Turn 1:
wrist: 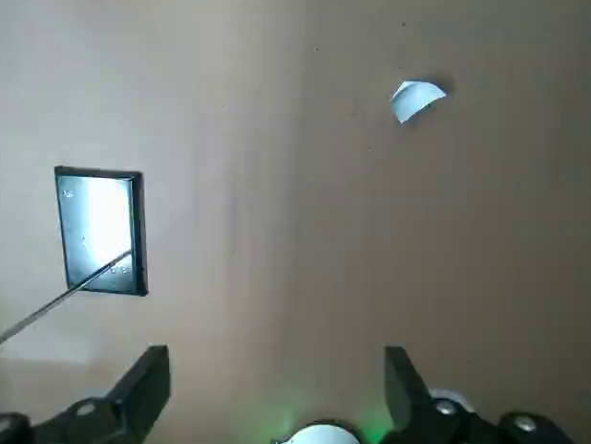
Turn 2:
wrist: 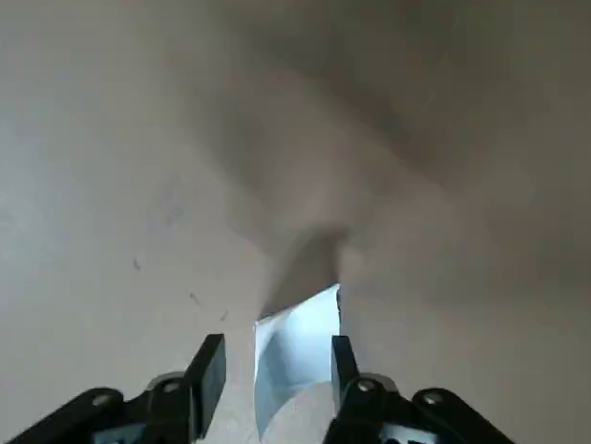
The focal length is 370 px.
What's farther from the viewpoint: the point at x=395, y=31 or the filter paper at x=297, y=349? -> the filter paper at x=297, y=349
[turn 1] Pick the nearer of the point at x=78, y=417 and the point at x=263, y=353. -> the point at x=78, y=417
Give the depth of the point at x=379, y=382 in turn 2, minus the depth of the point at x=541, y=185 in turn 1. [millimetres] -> -442mm
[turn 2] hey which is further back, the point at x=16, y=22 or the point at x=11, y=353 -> the point at x=11, y=353
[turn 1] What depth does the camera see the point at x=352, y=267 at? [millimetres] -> approx. 598mm
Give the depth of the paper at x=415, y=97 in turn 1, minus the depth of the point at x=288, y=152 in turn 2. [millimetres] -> 326mm
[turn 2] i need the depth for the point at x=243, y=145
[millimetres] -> approx. 188mm
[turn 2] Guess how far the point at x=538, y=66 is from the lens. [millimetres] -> approx. 173mm
